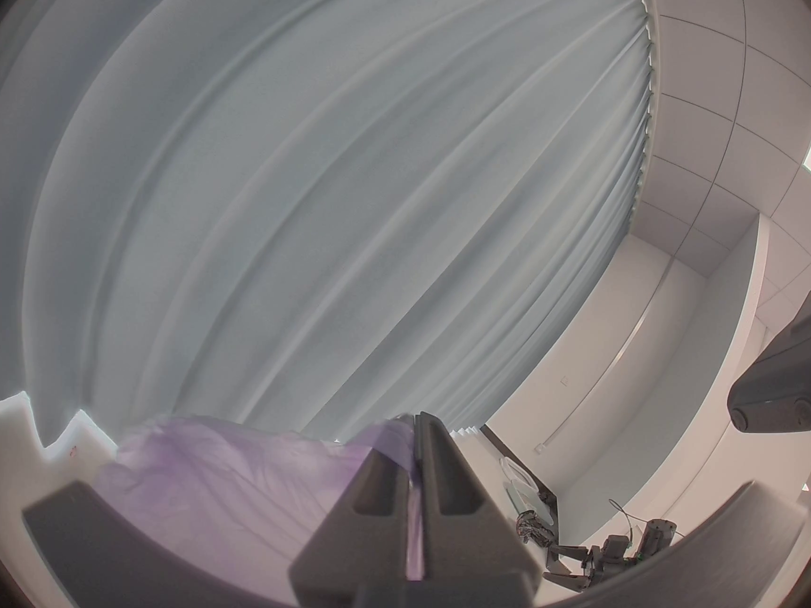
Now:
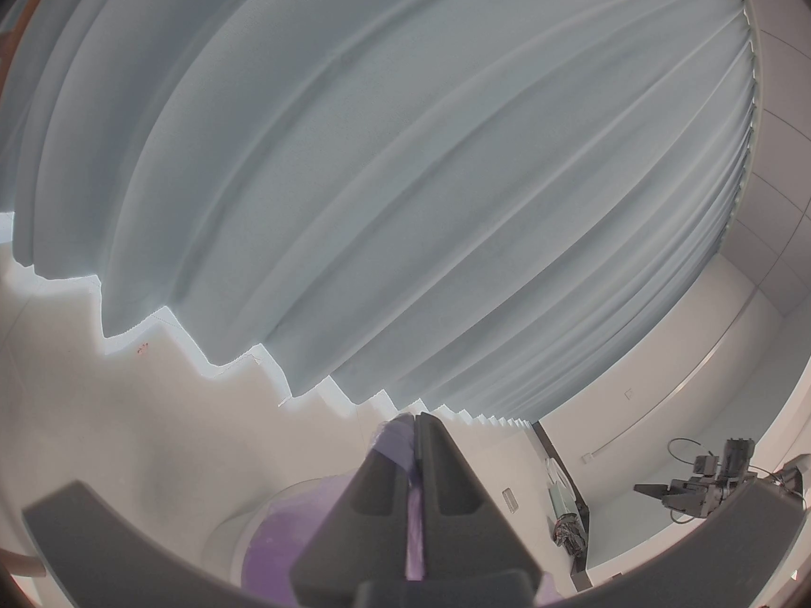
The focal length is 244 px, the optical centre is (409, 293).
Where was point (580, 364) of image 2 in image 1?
[502, 370]
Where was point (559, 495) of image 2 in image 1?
[516, 492]
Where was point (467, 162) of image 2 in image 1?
[290, 244]
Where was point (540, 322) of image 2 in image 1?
[432, 353]
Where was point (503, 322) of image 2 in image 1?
[386, 365]
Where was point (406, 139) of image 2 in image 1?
[201, 258]
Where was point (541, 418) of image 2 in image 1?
[486, 421]
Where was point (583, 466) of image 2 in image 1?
[537, 457]
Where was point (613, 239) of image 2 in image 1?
[486, 268]
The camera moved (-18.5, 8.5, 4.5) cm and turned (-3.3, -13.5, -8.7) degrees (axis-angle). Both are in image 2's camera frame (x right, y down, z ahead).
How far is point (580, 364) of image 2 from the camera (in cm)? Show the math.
Match in image 1: (502, 370)
Lens distortion: too large to triangulate
Estimated depth ~ 119.9 cm
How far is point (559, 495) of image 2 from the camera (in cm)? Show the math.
Match in image 1: (516, 492)
Lens distortion: too large to triangulate
Estimated depth ~ 119.5 cm
